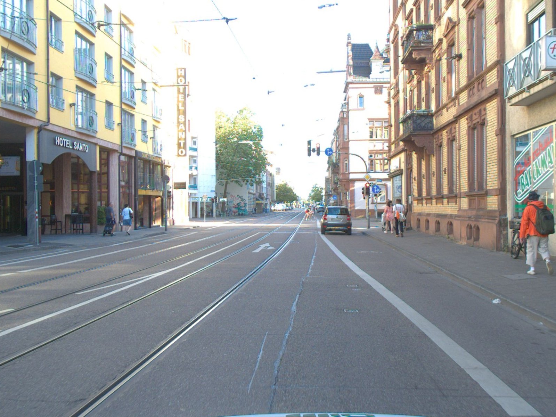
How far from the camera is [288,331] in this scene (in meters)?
7.62

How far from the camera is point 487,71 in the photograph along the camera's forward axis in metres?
17.6

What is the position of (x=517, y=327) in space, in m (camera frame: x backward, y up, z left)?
(-7.54, -1.55, -3.27)

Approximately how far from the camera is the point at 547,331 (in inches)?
286

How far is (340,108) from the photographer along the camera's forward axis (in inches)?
2927

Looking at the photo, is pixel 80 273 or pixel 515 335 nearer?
pixel 515 335

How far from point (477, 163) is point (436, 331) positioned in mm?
13191

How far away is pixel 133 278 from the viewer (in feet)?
46.6

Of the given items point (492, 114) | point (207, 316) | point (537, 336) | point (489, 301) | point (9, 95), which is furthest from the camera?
point (9, 95)

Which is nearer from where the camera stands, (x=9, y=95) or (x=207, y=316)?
(x=207, y=316)

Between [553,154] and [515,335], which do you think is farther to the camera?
[553,154]

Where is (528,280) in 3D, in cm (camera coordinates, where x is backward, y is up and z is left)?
(-1071, -133, -486)

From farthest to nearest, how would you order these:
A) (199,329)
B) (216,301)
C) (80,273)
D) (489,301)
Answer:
(80,273) > (216,301) > (489,301) > (199,329)

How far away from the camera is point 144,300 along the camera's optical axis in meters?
10.6

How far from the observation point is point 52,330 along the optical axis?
834 centimetres

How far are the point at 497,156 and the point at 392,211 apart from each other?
13.4 metres

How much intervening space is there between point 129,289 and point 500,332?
779 centimetres

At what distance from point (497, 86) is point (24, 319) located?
13932mm

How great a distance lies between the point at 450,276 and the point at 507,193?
487 cm

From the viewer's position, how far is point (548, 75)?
12.3m

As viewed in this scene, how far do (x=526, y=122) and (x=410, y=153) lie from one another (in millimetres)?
17432

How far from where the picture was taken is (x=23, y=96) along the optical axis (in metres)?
24.2

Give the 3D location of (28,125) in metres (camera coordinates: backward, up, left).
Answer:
(-24.81, 3.43, 10.82)
